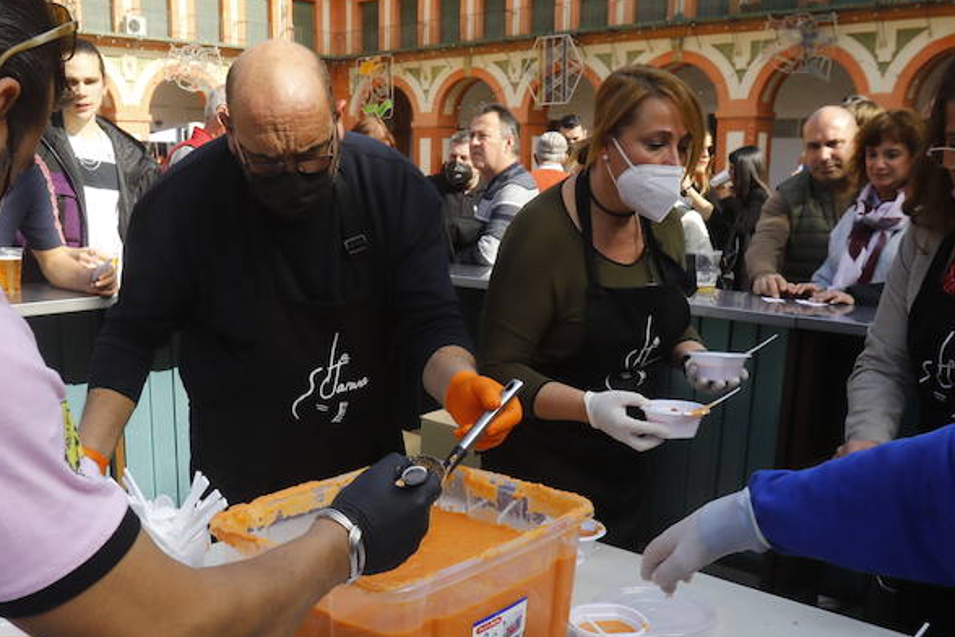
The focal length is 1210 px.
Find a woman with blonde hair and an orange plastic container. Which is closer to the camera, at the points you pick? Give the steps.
Woman with blonde hair: pixel (601, 303), depth ≈ 200.5 cm
Orange plastic container: pixel (424, 611), depth ≈ 110.7 cm
Comparison: 110.7 < 200.5
Closer: orange plastic container
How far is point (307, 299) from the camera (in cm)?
183.1
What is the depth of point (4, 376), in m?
0.76
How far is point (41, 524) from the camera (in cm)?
78.2
